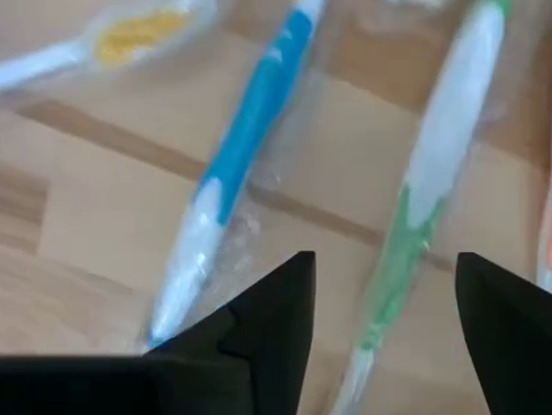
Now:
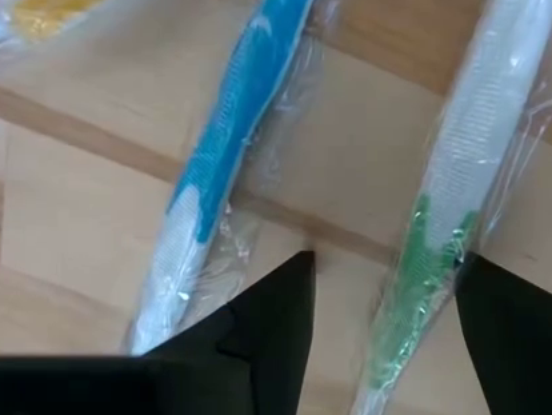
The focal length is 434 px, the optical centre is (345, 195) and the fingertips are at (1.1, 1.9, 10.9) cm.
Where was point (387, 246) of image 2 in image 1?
[371, 228]
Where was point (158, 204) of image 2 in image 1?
[181, 198]
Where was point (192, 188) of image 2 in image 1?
[215, 183]
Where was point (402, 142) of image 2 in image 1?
[380, 145]
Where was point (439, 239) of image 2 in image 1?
[413, 220]
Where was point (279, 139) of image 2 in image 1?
[284, 144]
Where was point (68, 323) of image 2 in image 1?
[95, 306]
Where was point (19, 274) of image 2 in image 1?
[54, 263]
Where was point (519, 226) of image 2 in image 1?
[470, 206]
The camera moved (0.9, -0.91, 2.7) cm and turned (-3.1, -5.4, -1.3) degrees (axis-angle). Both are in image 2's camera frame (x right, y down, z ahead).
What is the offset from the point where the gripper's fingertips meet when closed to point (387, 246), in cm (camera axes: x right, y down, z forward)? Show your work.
In image 1: (371, 228)
Lens distortion: small
Without the rotation = (371, 228) rotated by (3.1, 5.4, 1.3) degrees = (412, 206)
Disparity in y = 206 − 246 = -40 px
Pixels from centre = 206 − 195 = 11 px
Depth = (focal length × move down − pixels from centre × move ahead) / disparity = (434 × (-0.91) − 11 × 2.7) / (-40) = (-394.94 − 29.7) / (-40) = -424.64 / (-40) = 10.6 cm
Right of the camera = (x − centre x) × depth / focal length = (387 − 345) × 10.6 / 434 = 1.0 cm
Down from the camera = (y − centre y) × depth / focal length = (246 − 195) × 10.6 / 434 = 1.2 cm
From the fingertips = (right, down, depth) − fingertips = (1.0, 1.2, 10.6) − (1.1, 1.9, 10.9) = (-0.1, -0.7, -0.3) cm
Would closing now pinch that exact spot? yes
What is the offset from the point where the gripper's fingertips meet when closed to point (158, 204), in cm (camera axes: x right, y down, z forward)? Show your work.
In image 1: (181, 198)
Lens distortion: small
Without the rotation = (181, 198) rotated by (3.1, 5.4, 1.3) degrees = (226, 172)
Disparity in x = 226 − 158 = 68 px
Pixels from centre = 226 − 345 = -119 px
Depth = (focal length × move right − pixels from centre × move ahead) / disparity = (434 × 0.9 − (-119) × 2.7) / 68 = (390.6 − (-321.3)) / 68 = 711.9 / 68 = 10.5 cm
Right of the camera = (x − centre x) × depth / focal length = (158 − 345) × 10.5 / 434 = -4.5 cm
Down from the camera = (y − centre y) × depth / focal length = (204 − 195) × 10.5 / 434 = 0.2 cm
From the fingertips = (right, down, depth) − fingertips = (-4.5, 0.2, 10.5) − (1.1, 1.9, 10.9) = (-5.6, -1.7, -0.4) cm
Would closing now pinch that exact spot? no
